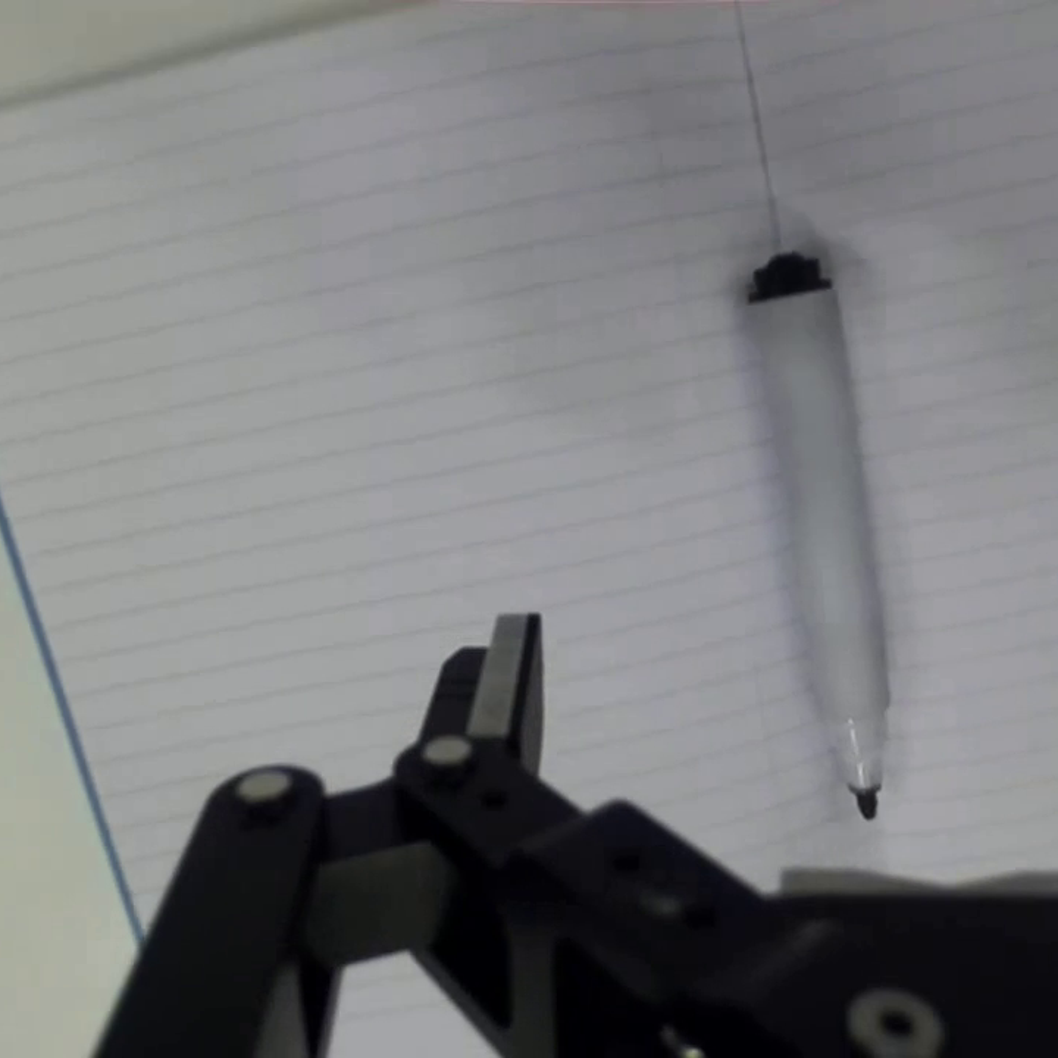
Compute the real length of the slim greyish-white marker at (794, 321). Tell me briefly.
It measures roughly 123 millimeters.
I'm wondering whether the slim greyish-white marker at (794, 321) is less wide than 30 millimeters. (Y/N)
Y
The slim greyish-white marker at (794, 321) and the white lined notebook at (337, 266): distance? Tell me briefly.
Somewhere around 95 millimeters.
How far off is the white lined notebook at (337, 266) from whoever took this picture? Tell me briefly.
I'd estimate 208 millimeters.
